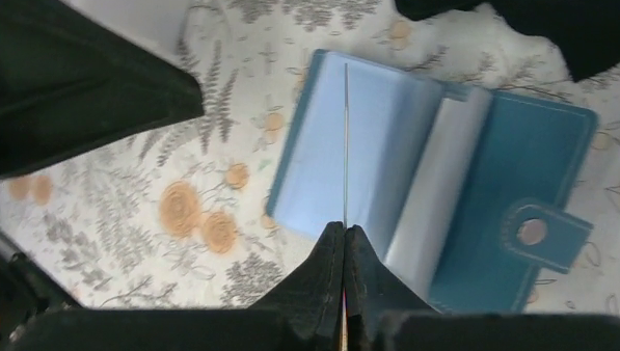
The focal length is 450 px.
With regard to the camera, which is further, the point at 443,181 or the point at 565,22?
the point at 443,181

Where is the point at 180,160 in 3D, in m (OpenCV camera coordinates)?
(-0.091, -0.011, 0.327)

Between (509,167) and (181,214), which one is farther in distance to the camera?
(181,214)

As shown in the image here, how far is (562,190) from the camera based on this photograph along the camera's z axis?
0.169 metres

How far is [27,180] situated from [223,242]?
0.247m

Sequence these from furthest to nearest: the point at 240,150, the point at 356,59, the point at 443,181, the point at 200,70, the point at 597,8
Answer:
the point at 200,70
the point at 240,150
the point at 356,59
the point at 443,181
the point at 597,8

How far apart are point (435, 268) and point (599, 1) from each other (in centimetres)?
12.7

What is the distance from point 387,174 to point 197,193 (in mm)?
148

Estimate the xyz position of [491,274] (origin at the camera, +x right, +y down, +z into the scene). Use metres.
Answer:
(0.077, 0.042, 0.183)

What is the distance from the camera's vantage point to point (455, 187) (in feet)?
0.650

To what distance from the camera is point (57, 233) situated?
1.317ft

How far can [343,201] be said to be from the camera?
228 millimetres

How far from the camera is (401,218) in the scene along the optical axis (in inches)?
8.58

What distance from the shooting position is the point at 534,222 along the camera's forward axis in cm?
14.3

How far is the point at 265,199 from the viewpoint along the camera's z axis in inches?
11.17

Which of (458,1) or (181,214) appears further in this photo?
(181,214)

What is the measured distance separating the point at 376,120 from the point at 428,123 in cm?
2.6

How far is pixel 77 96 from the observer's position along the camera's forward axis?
0.163 m

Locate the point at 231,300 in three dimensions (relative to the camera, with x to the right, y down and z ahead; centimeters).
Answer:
(-5.0, 8.1, 29.3)

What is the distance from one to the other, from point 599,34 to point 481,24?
0.189ft

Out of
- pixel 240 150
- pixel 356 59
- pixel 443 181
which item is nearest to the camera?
pixel 443 181

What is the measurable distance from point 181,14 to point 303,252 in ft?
0.633

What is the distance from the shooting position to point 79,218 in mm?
386
